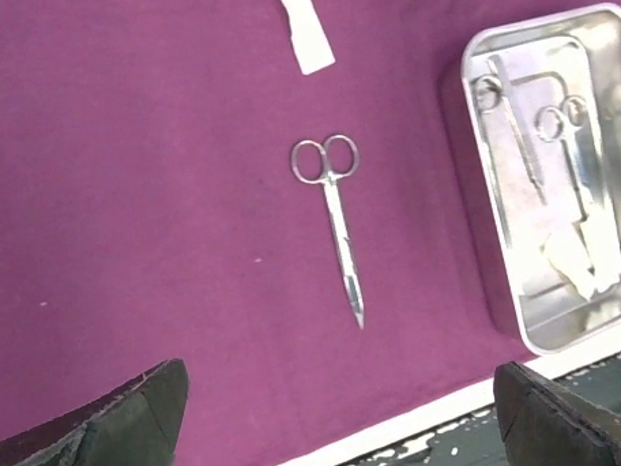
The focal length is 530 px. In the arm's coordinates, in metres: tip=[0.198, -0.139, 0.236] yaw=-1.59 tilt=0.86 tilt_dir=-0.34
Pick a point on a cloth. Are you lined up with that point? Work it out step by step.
Cloth: at (105, 218)
Where the gripper would land if lowered vertically: (231, 314)
Error right in the picture: about -0.077 m
Error up in the picture: about 0.062 m
Picture right, in the arm's axes = (cos(yaw), sin(yaw)) = (cos(-1.59), sin(-1.59)) = (-0.019, -1.000)
Picture up, in the arm's axes = (-sin(yaw), cos(yaw)) = (1.000, -0.019)
Move = error right * picture right + error up * picture up = -0.077 * (-0.019, -1.000) + 0.062 * (1.000, -0.019) = (0.063, 0.076) m
Target = tip + move = (0.198, -0.139) + (0.063, 0.076) = (0.261, -0.063) m
Distance to move = sqrt(0.063^2 + 0.076^2) = 0.099 m
Lined up (within 0.02 m)? 0.099 >= 0.02, so no
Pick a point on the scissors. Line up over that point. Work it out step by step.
Scissors: at (328, 176)
Where the gripper would land if lowered vertically: (231, 314)
Error right in the picture: about 0.068 m
Error up in the picture: about 0.095 m
Picture right, in the arm's axes = (cos(yaw), sin(yaw)) = (cos(-1.59), sin(-1.59)) = (-0.019, -1.000)
Picture up, in the arm's axes = (-sin(yaw), cos(yaw)) = (1.000, -0.019)
Move = error right * picture right + error up * picture up = 0.068 * (-0.019, -1.000) + 0.095 * (1.000, -0.019) = (0.094, -0.070) m
Target = tip + move = (0.198, -0.139) + (0.094, -0.070) = (0.292, -0.209) m
Distance to move = sqrt(0.094^2 + (-0.070)^2) = 0.117 m
Lined up to begin with (within 0.02 m)? 0.117 >= 0.02, so no
